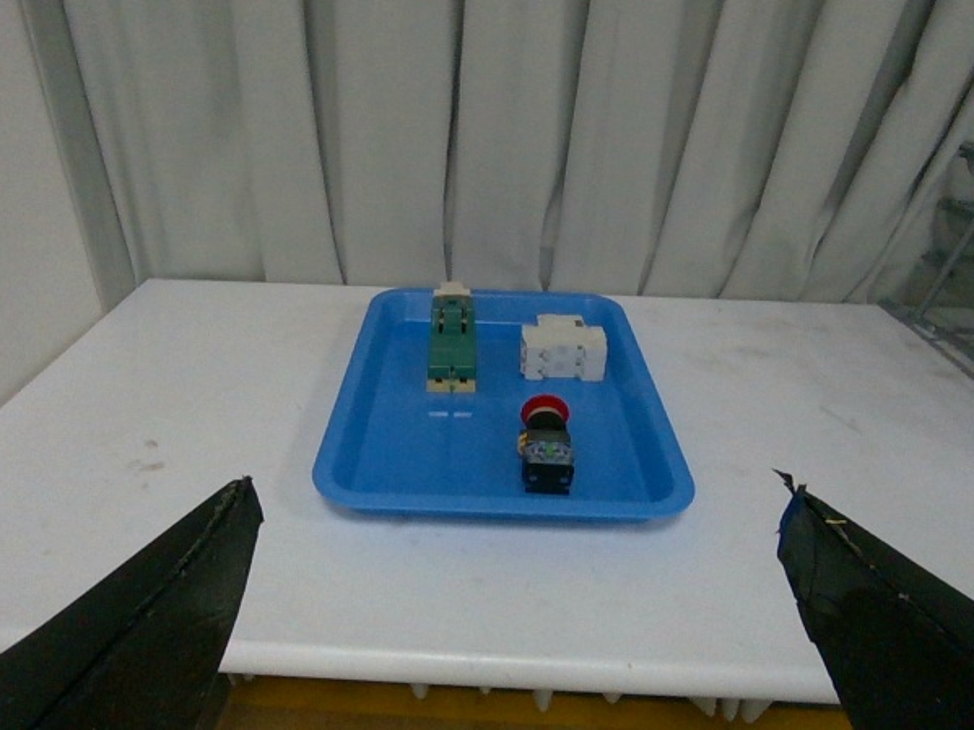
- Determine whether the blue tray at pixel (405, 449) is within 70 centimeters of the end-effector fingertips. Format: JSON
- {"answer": true}
